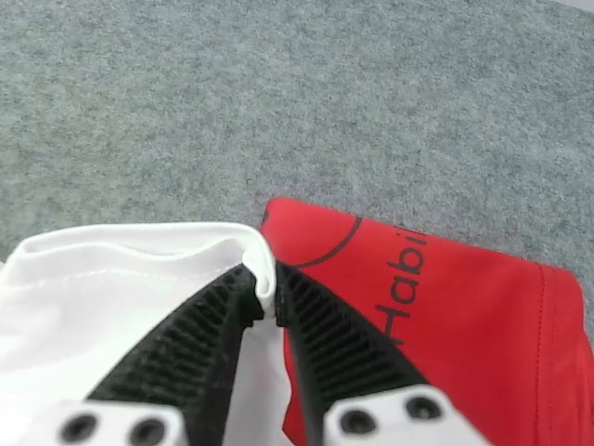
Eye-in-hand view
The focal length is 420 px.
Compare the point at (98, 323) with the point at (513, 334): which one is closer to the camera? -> the point at (98, 323)
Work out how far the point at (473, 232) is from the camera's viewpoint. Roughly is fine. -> 238 mm
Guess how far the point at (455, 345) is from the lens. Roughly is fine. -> 195 mm
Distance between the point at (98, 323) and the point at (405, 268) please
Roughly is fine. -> 137 mm
